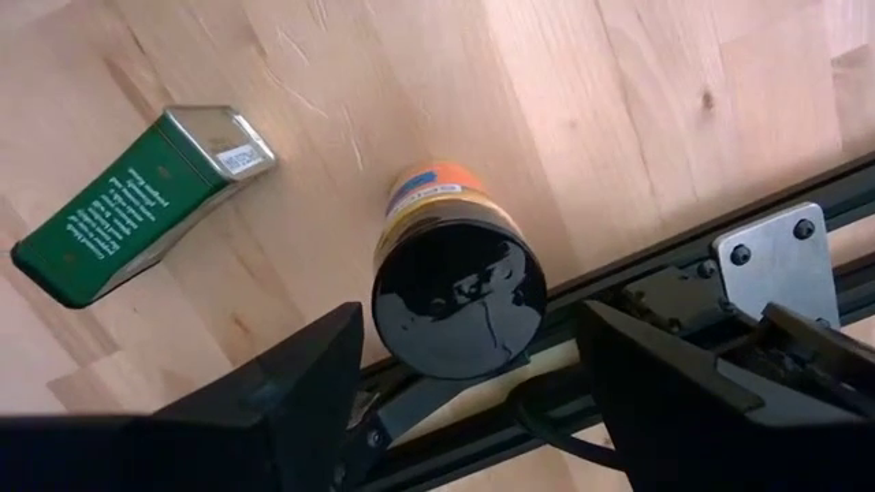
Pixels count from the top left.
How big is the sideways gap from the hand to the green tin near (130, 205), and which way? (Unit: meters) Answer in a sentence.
With respect to the gripper tips, the lateral displacement of the green tin near (130, 205) is 0.114 meters to the left.

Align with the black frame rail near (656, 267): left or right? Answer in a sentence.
In the photo, the black frame rail near (656, 267) is found to the right of the gripper.

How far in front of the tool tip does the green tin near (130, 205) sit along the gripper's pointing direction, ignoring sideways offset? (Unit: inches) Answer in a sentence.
The approach-axis offset between the TCP and the green tin near (130, 205) is 1.9 inches.

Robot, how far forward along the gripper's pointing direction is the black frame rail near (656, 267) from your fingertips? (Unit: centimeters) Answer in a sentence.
Along where the gripper points, the separation between its tips and the black frame rail near (656, 267) is 9.7 centimeters.

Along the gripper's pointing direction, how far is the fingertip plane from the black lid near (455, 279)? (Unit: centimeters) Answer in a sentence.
Along where the gripper points, the separation between its tips and the black lid near (455, 279) is 0.6 centimeters.

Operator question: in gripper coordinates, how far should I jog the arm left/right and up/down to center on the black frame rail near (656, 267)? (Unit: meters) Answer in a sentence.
The sideways and vertical offset from the gripper's axis to the black frame rail near (656, 267) is 0.095 meters to the right and 0.026 meters down.

